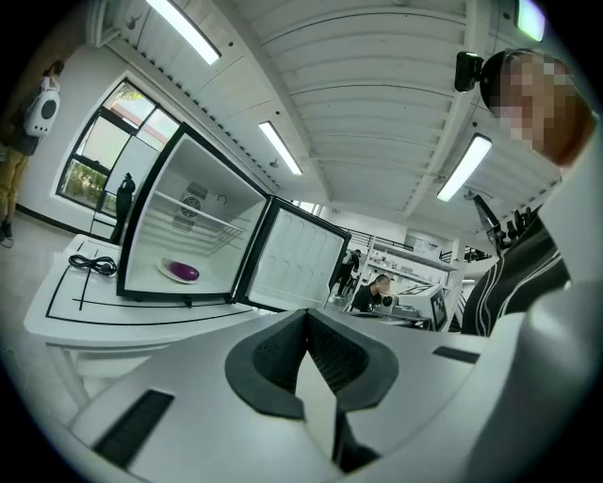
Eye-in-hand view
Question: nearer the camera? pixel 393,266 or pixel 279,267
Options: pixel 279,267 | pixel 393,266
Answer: pixel 279,267

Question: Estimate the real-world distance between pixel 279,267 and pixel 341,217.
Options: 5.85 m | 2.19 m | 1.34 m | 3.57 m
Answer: 3.57 m

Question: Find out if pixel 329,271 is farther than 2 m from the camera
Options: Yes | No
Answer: No

